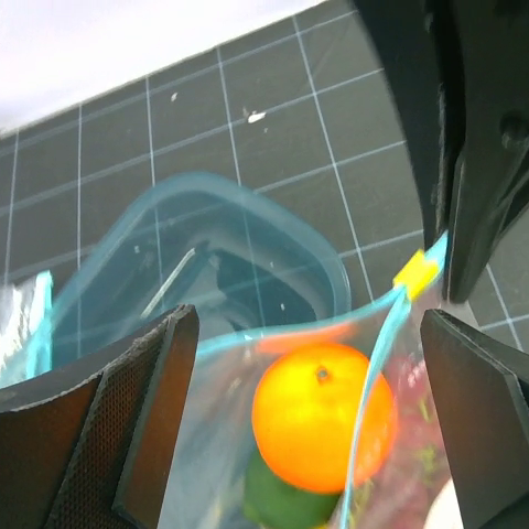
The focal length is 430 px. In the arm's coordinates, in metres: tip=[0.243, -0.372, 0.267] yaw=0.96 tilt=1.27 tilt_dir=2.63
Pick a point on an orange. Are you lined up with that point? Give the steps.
Orange: pixel (321, 416)
Where the gripper would land if lowered straight down: (357, 358)
Offset right in the image ≈ -0.016 m
Offset up in the image ≈ -0.027 m
Image right, in the arm's axes = (cos(yaw), sin(yaw)) = (cos(0.96), sin(0.96)) = (0.574, 0.819)
Image up, in the arm's axes = (-sin(yaw), cos(yaw)) = (-0.819, 0.574)
Move = offset right * image right + offset up * image up = -0.016 * (0.574, 0.819) + (-0.027) * (-0.819, 0.574) = (0.013, -0.029) m
Target = tip + move = (0.243, -0.372) + (0.013, -0.029) = (0.256, -0.401) m
Length of the move = sqrt(0.013^2 + (-0.029)^2) = 0.032 m
Lined up (within 0.02 m)? 0.032 >= 0.02, so no
